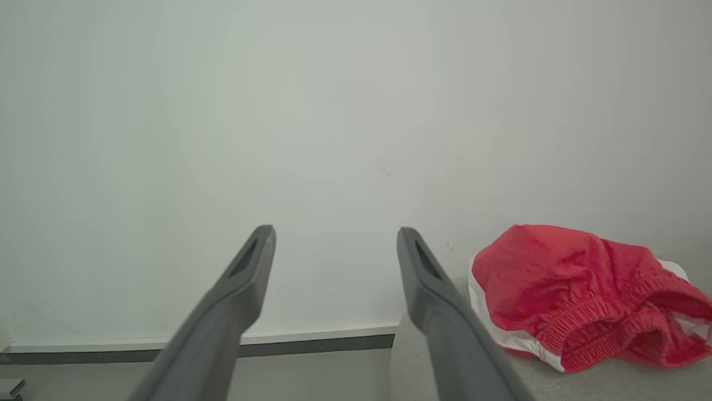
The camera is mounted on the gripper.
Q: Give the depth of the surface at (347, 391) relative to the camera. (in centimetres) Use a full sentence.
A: From the viewpoint of this photo, the surface at (347, 391) is 64 cm away.
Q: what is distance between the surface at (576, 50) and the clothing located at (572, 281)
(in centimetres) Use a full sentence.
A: The estimated distance from the clothing located at (572, 281) to the surface at (576, 50) is 47 cm.
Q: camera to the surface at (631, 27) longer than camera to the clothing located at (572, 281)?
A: Yes.
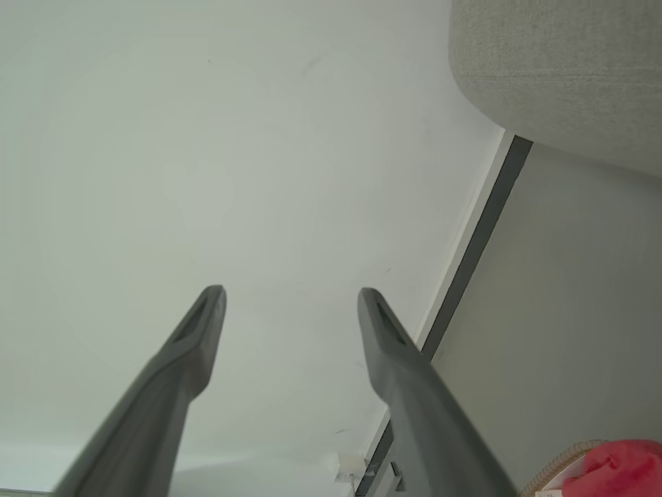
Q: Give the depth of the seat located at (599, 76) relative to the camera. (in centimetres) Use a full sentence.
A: From the viewpoint of this photo, the seat located at (599, 76) is 20 cm away.
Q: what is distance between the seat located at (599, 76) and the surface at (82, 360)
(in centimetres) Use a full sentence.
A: The estimated distance from the surface at (82, 360) to the seat located at (599, 76) is 97 cm.
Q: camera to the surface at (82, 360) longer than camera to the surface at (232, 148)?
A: Yes.
